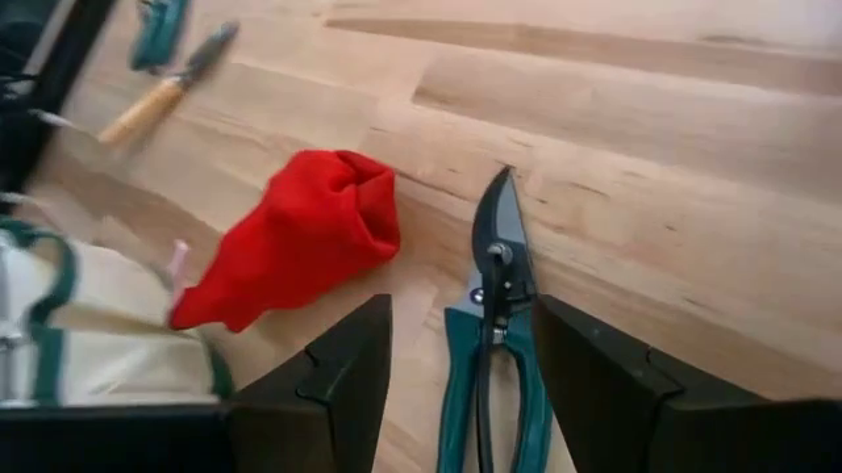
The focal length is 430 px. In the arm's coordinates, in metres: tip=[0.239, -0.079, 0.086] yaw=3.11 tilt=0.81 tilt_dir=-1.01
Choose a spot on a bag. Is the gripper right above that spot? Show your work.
Bag: at (95, 352)
Spot straight below the gripper: (568, 333)
Gap right in the image ~ -0.235 m
Gap up in the image ~ -0.008 m
Image right, in the arm's axes = (cos(yaw), sin(yaw)) = (cos(3.11), sin(3.11)) = (-1.000, 0.032)
Image up, in the arm's axes = (-sin(yaw), cos(yaw)) = (-0.032, -1.000)
Move = gap right * image right + gap up * image up = -0.235 * (-1.000, 0.032) + (-0.008) * (-0.032, -1.000) = (0.235, 0.000) m
Target = tip + move = (0.239, -0.079) + (0.235, 0.000) = (0.474, -0.079) m
Length of the move = sqrt(0.235**2 + 0.000**2) = 0.235 m
Lined up (within 0.02 m)? 0.235 >= 0.02, so no
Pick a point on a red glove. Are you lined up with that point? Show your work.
Red glove: at (317, 235)
Spot straight below the gripper: (568, 333)
Gap right in the image ~ -0.098 m
Gap up in the image ~ 0.045 m
Image right, in the arm's axes = (cos(yaw), sin(yaw)) = (cos(3.11), sin(3.11)) = (-1.000, 0.032)
Image up, in the arm's axes = (-sin(yaw), cos(yaw)) = (-0.032, -1.000)
Move = gap right * image right + gap up * image up = -0.098 * (-1.000, 0.032) + 0.045 * (-0.032, -1.000) = (0.097, -0.048) m
Target = tip + move = (0.239, -0.079) + (0.097, -0.048) = (0.336, -0.127) m
Length of the move = sqrt(0.097**2 + (-0.048)**2) = 0.108 m
Lined up (within 0.02 m)? 0.108 >= 0.02, so no
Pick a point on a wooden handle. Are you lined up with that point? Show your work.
Wooden handle: at (155, 103)
Spot straight below the gripper: (568, 333)
Gap right in the image ~ -0.350 m
Gap up in the image ~ 0.219 m
Image right, in the arm's axes = (cos(yaw), sin(yaw)) = (cos(3.11), sin(3.11)) = (-1.000, 0.032)
Image up, in the arm's axes = (-sin(yaw), cos(yaw)) = (-0.032, -1.000)
Move = gap right * image right + gap up * image up = -0.350 * (-1.000, 0.032) + 0.219 * (-0.032, -1.000) = (0.343, -0.230) m
Target = tip + move = (0.239, -0.079) + (0.343, -0.230) = (0.582, -0.309) m
Length of the move = sqrt(0.343**2 + (-0.230)**2) = 0.413 m
Lined up (within 0.02 m)? 0.413 >= 0.02, so no
